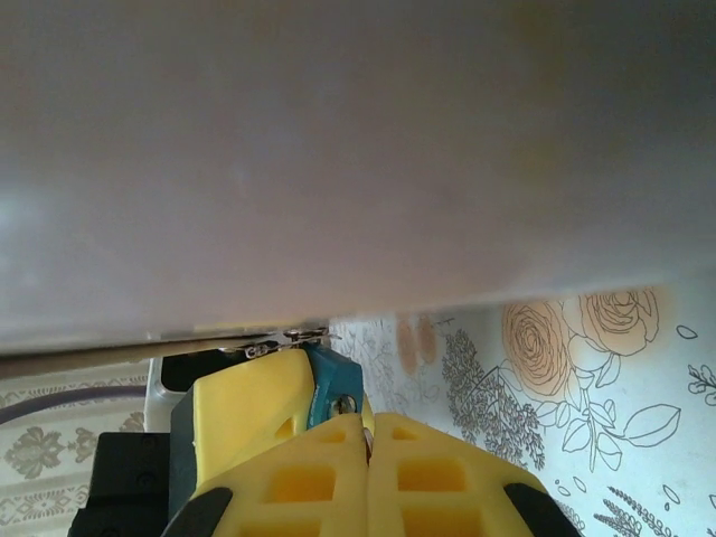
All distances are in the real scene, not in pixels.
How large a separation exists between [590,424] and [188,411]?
0.119 metres

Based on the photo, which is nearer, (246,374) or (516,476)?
(516,476)

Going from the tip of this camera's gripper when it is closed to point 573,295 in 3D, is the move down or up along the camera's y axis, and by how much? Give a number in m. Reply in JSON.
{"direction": "up", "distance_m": 0.027}

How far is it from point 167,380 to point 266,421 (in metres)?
0.096

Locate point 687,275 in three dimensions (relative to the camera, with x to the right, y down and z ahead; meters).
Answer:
(0.071, 0.002, 0.094)

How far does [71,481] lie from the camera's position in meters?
0.611

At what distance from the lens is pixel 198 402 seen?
121 mm

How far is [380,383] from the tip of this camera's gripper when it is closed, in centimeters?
28.2

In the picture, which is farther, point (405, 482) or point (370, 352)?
point (370, 352)

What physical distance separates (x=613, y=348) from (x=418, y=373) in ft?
0.541

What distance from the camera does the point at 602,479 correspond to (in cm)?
12.5

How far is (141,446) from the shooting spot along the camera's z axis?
0.509 feet

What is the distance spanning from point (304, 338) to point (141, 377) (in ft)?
2.088

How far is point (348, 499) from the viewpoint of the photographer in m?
0.060

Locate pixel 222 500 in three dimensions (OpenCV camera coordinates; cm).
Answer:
(-1.9, 3.2, 6.0)

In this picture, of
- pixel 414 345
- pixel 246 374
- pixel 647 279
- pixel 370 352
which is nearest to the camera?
pixel 647 279

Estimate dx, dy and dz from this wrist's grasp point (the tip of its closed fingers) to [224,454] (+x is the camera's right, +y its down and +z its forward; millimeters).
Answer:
(-35, 10, 14)

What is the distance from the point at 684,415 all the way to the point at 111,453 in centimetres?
17.1

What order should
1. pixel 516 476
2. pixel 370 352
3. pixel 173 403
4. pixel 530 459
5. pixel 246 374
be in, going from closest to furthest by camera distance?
pixel 516 476 → pixel 246 374 → pixel 530 459 → pixel 173 403 → pixel 370 352

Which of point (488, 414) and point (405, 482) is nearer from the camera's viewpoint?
point (405, 482)

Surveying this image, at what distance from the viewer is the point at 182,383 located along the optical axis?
7.29 inches

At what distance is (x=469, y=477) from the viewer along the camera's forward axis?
0.216 feet

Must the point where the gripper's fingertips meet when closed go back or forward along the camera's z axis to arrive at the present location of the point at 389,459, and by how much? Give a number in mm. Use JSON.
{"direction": "back", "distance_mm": 22}

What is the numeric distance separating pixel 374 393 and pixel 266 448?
0.993 feet

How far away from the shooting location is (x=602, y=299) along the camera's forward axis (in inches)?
4.68

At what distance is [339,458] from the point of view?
0.072 m

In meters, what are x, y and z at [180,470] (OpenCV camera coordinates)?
(-0.053, 0.059, 0.127)
